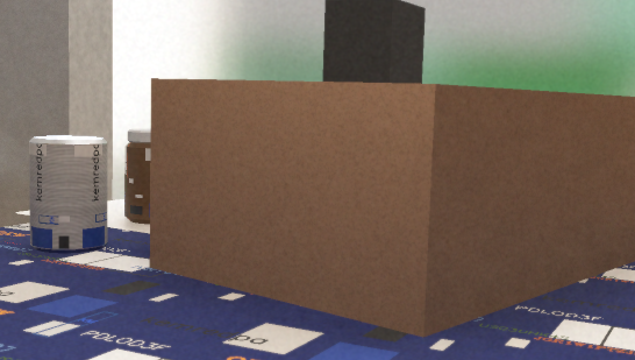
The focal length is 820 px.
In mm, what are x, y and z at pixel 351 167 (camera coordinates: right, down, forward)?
(25, -9, 583)

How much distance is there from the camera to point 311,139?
60.7 centimetres

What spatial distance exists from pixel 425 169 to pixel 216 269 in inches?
8.96

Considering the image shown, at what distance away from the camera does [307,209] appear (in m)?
0.614

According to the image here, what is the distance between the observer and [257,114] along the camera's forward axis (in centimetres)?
64.3

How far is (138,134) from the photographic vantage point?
0.979 metres

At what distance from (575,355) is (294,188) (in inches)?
9.28

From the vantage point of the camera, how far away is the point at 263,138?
641mm

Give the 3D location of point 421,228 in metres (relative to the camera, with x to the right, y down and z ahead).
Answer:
(0.070, 0.033, 0.546)

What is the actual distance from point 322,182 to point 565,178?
22.9 centimetres

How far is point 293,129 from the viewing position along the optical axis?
619mm

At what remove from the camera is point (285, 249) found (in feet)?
2.071

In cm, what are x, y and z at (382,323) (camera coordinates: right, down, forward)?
(4.5, 10.1, 57.2)

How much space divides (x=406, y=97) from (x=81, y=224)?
1.300 feet

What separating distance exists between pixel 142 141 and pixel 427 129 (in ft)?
1.710

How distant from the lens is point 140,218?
98.5cm

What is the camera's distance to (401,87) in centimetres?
55.0

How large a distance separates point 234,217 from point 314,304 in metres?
0.106
